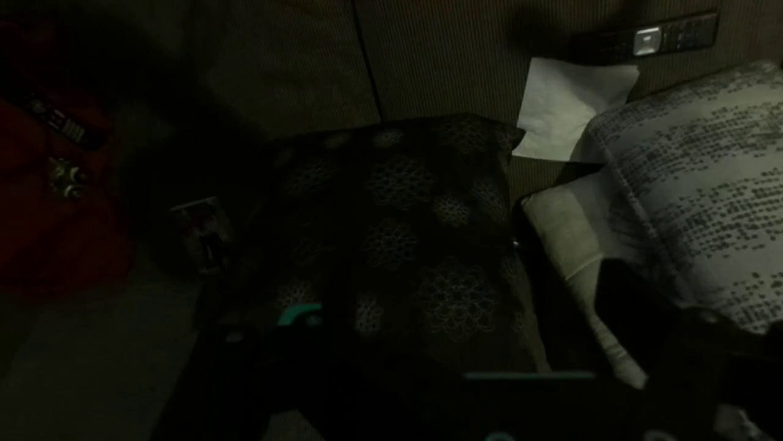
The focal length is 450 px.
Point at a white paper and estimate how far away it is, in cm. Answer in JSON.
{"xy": [563, 110], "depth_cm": 71.5}
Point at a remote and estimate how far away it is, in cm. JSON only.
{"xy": [678, 34], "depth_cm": 63.7}
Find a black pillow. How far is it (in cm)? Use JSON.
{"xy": [397, 233], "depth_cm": 56.7}
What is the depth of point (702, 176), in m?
0.53
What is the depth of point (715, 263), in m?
0.47
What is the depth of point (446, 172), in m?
0.63
